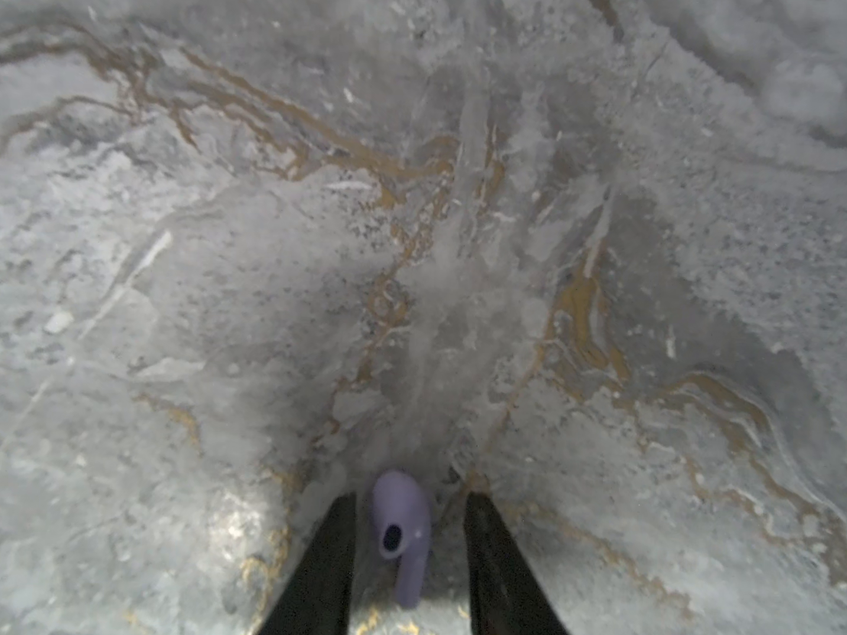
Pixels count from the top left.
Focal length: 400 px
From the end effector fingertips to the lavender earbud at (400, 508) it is 0.006m.
